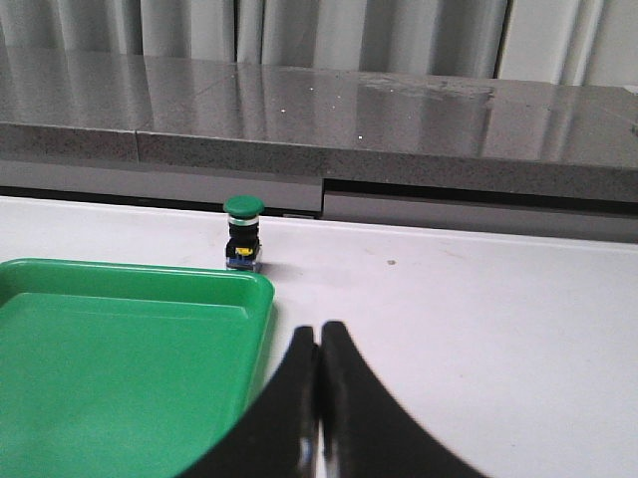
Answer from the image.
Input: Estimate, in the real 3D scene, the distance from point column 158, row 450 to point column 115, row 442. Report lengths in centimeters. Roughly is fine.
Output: Looks like 3 centimeters.
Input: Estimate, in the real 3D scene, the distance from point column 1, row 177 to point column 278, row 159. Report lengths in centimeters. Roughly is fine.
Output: Looks like 37 centimeters.
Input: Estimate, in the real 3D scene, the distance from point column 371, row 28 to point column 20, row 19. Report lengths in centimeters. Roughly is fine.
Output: Looks like 81 centimeters.
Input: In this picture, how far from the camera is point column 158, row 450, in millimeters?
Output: Looks like 308 millimeters.
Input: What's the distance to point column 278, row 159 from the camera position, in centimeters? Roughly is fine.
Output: Roughly 58 centimeters from the viewpoint.
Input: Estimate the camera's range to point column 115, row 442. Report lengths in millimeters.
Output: Roughly 312 millimeters from the viewpoint.
